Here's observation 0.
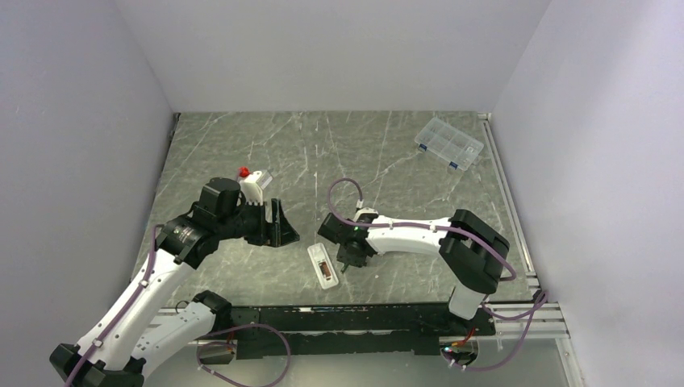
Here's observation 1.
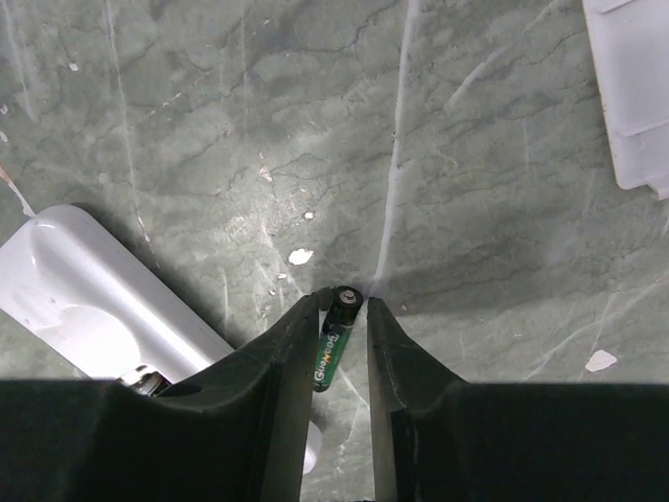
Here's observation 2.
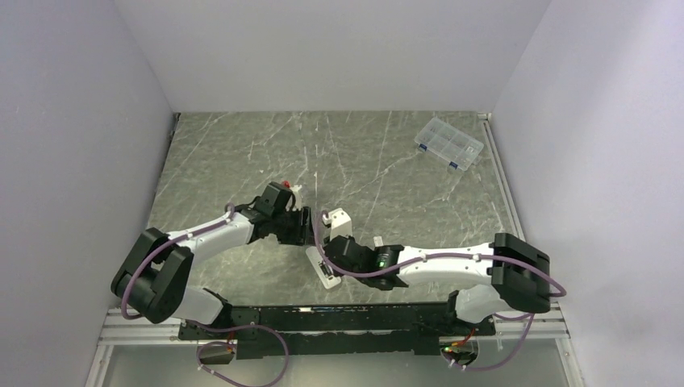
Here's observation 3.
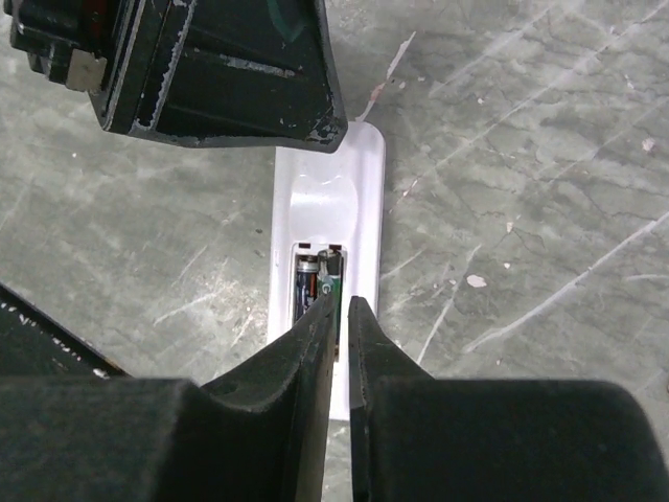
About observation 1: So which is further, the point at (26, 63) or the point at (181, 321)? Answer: the point at (181, 321)
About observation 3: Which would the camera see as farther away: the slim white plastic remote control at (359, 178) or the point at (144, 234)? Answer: the point at (144, 234)
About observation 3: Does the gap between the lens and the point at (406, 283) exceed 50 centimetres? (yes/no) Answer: no
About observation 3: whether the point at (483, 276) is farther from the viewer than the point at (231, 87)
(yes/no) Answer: yes
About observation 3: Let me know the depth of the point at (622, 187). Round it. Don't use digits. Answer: nineteen centimetres
